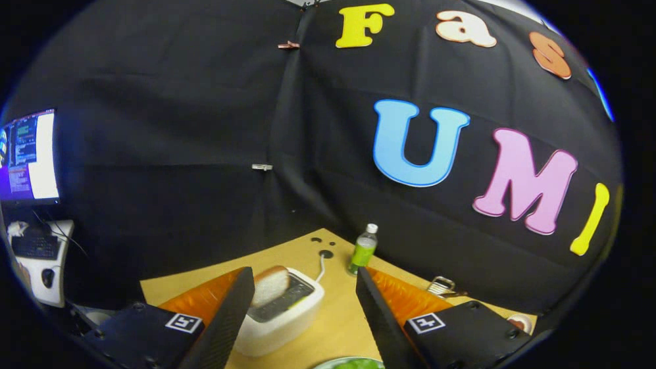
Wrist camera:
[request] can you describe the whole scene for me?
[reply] a gripper with two dark and orange fingers reaches over a light wooden table, where there's a white toaster with bread in it, a bottle with a green label and part of a plate with something green. behind the table hangs a black curtain decorated with big colourful letters. off to the left there's a lit screen with a keyboard and mouse below it.
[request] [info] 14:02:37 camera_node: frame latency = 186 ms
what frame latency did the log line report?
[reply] the log reported a frame latency of 186 ms.
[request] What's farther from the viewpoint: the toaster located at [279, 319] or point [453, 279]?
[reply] Point [453, 279]
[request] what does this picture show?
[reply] a gripper's view of a wooden table with a white toaster holding bread and a small bottle, in front of a black curtain with colourful letters on it.
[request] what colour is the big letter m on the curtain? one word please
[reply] pink
